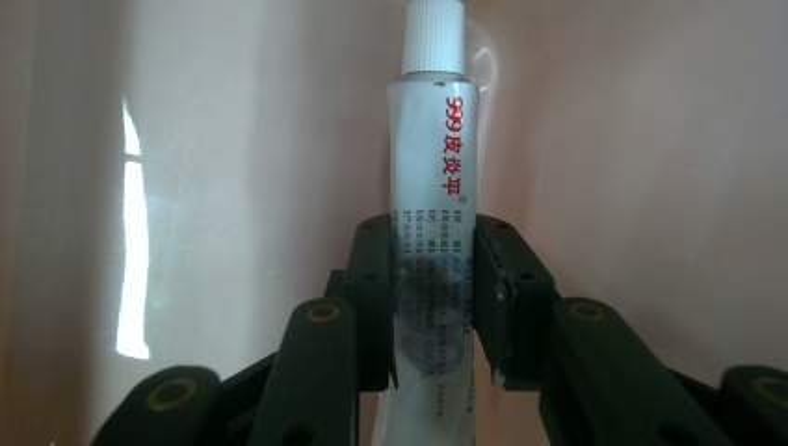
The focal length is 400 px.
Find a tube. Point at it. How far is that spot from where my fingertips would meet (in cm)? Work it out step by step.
Where the fingertips would meet: pixel (428, 250), depth ≈ 11.4 cm
Tube: pixel (424, 411), depth ≈ 9.7 cm
Forward = object depth - fingertip depth = 9.7 - 11.4 = -1.7 cm
Right of the fingertips ≈ -0.2 cm
Down from the fingertips ≈ 3.8 cm
Distance = √(forward² + right² + down²) = √((-1.7)² + (-0.2)² + 3.8²) = 4.2 cm
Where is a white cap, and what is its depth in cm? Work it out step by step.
Position in the image: (435, 51)
Edges: (406, 37), (463, 37)
Size in the image = 463 - 406 = 57 px
Physical size ≈ 1.4 cm
Distance = focal length · physical size / size in the image = 400 · 1.4 / 57 = 9.8 cm
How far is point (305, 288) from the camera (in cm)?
14.6
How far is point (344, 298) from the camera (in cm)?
7.7
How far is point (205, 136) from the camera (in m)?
0.13
